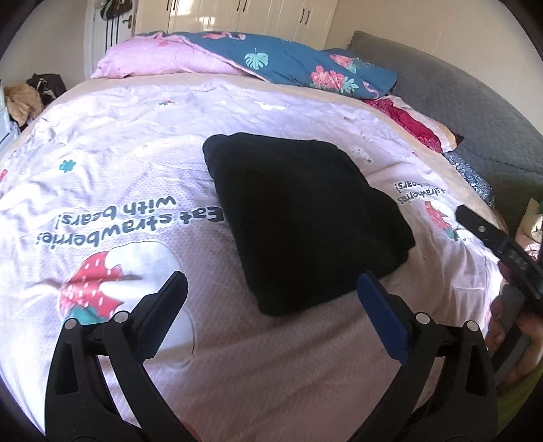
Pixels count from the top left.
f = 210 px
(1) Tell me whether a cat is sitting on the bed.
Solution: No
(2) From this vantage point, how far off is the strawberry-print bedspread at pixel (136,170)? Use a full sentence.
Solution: From where the picture was taken, the strawberry-print bedspread at pixel (136,170) is about 26.1 cm away.
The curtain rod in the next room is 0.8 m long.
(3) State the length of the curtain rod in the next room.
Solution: 0.8 m
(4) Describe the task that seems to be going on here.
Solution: Folding or arranging a black cloth
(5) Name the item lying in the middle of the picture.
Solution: A piece of black cloth
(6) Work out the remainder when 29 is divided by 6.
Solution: The remainder is 5.
